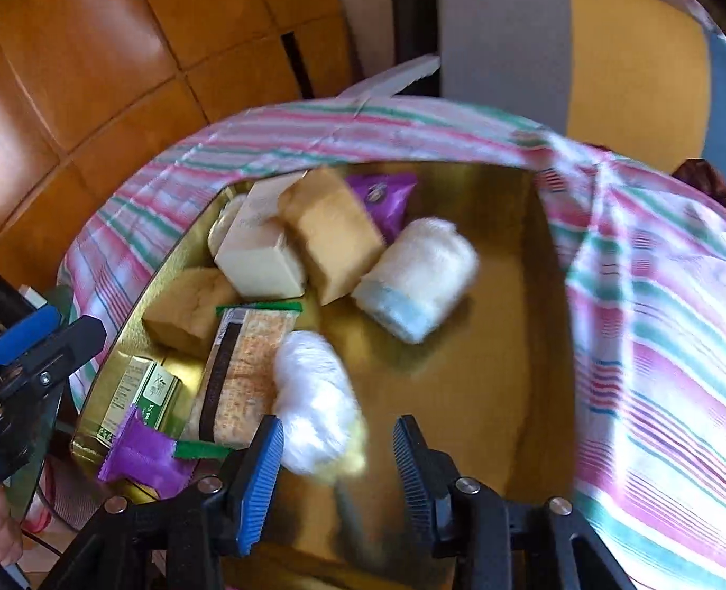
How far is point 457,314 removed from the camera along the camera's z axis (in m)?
0.204

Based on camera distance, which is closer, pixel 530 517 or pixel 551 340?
pixel 530 517

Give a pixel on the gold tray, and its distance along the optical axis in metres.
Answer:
[551,337], 0.152 metres

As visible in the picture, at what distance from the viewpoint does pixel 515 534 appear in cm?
5.7

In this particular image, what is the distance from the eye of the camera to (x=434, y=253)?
18.3 cm

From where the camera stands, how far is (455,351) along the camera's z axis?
188mm

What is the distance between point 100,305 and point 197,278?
19.5 centimetres

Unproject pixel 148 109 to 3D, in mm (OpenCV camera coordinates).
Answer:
(-541, -517, 619)

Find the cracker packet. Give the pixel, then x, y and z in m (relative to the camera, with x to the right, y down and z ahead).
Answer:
(245, 369), at (-0.067, 0.042, 0.173)

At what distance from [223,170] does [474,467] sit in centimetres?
48.7

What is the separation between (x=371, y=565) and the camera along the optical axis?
12.1 cm

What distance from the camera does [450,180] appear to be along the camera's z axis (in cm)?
23.6

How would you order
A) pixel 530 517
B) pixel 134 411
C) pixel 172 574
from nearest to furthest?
pixel 172 574
pixel 530 517
pixel 134 411

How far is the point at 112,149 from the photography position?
581 millimetres

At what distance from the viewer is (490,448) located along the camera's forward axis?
0.149 meters

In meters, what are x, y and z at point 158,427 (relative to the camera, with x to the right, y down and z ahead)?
(-0.145, 0.091, 0.183)

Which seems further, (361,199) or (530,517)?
(361,199)

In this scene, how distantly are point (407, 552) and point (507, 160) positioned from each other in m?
0.355

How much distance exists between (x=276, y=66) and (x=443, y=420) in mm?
1156
